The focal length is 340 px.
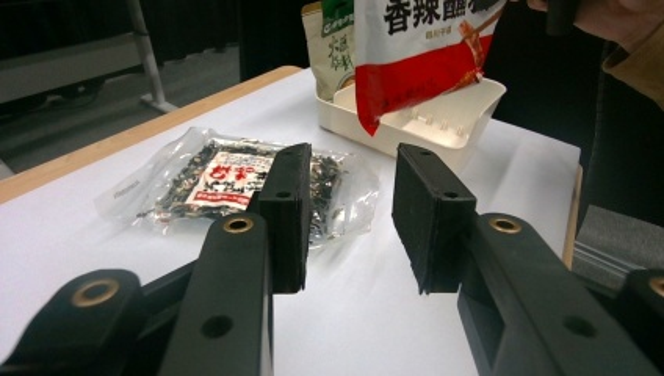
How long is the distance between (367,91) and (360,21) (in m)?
0.06

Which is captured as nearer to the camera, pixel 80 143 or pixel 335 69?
pixel 335 69

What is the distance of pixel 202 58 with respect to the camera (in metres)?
2.48

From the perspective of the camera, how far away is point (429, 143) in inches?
16.10

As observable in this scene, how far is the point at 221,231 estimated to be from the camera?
0.242 ft

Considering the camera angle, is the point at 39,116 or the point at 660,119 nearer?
the point at 660,119

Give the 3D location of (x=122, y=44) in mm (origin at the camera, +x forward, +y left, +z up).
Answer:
(1580, 975, 671)

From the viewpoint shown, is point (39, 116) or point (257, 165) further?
point (39, 116)

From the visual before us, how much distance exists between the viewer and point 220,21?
2.45m

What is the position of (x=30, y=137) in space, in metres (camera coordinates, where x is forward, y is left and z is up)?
(1.562, 1.393, 0.234)

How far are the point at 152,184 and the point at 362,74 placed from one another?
25.3 centimetres

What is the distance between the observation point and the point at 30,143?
1.53 meters

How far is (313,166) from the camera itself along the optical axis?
1.366 feet

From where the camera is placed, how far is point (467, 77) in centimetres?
31.5

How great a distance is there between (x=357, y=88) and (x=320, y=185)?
133 millimetres

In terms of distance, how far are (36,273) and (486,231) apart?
36.4 cm

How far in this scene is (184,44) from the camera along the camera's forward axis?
2308 mm
